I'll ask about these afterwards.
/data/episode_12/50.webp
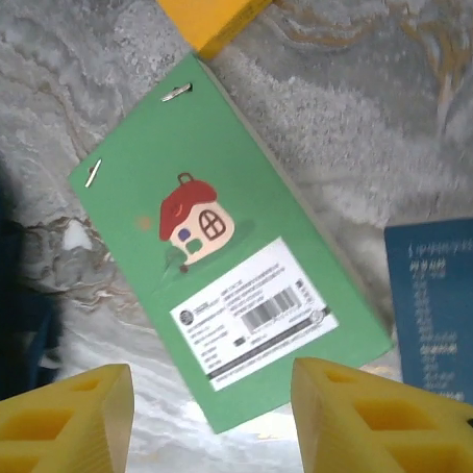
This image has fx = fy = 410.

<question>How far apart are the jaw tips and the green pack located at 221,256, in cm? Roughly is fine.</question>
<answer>9cm away.</answer>
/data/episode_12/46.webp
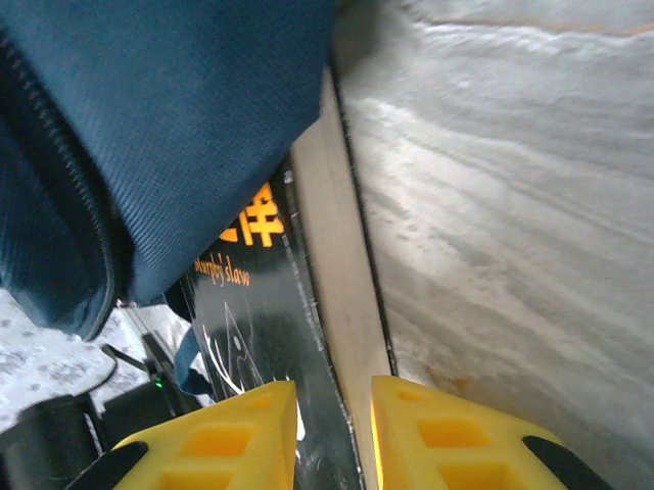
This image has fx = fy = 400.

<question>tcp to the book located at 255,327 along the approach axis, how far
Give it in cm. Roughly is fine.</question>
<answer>Roughly 4cm.</answer>
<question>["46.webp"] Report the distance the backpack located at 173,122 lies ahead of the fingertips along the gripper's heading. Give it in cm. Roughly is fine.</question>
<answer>1cm.</answer>
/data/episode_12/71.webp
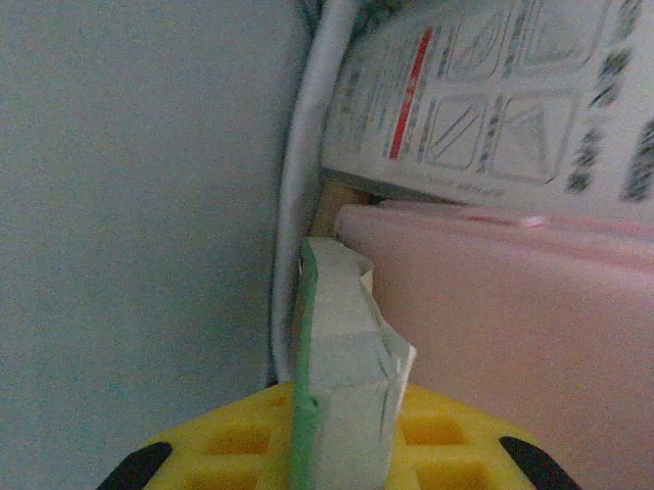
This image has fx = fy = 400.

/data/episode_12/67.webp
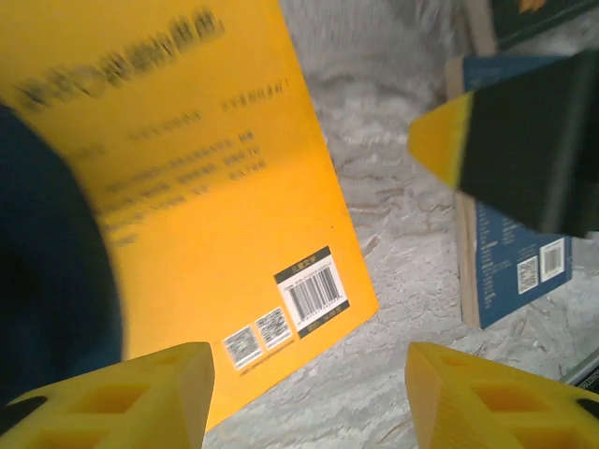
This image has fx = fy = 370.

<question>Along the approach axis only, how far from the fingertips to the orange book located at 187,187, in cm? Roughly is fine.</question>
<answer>Around 8cm to go.</answer>
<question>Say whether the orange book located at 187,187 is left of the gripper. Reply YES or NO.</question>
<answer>YES</answer>
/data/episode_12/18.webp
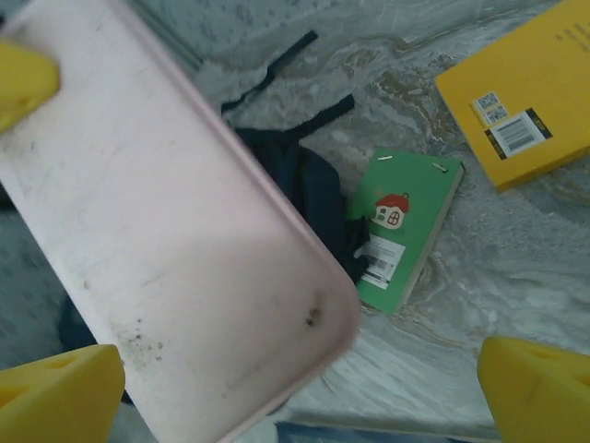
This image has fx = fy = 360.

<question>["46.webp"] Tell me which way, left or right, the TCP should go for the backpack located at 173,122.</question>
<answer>Pretty sure it's left.</answer>
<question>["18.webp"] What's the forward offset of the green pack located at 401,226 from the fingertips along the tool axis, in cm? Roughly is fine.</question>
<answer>Estimated 22cm.</answer>
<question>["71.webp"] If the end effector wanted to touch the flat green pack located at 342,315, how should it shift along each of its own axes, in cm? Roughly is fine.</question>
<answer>Travel 0cm to the right, 3cm up and 1cm back.</answer>
